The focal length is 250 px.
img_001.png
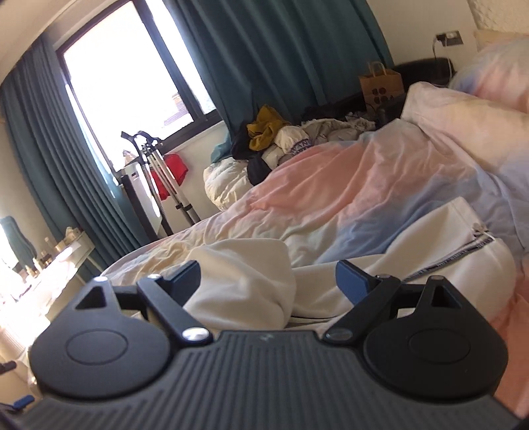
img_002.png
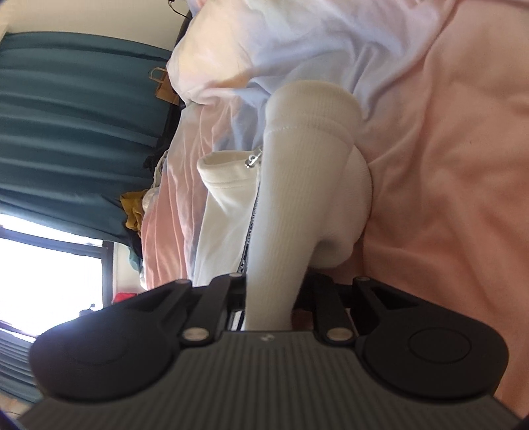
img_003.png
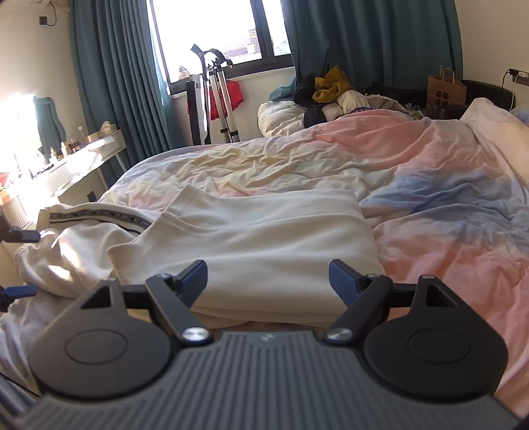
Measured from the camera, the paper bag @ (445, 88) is 114.4cm away.
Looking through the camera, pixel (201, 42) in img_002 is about 29.0cm away.
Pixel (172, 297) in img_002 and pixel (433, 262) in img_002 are 11.1cm apart.
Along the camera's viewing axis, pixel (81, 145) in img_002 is 123.6cm out.
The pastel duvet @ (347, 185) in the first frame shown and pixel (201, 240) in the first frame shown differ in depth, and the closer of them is the pastel duvet @ (347, 185) in the first frame shown.
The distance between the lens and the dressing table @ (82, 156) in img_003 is 127.7cm.
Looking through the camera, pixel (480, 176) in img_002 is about 7.9cm away.
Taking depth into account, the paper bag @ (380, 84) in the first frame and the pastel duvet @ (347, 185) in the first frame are 119.0cm apart.
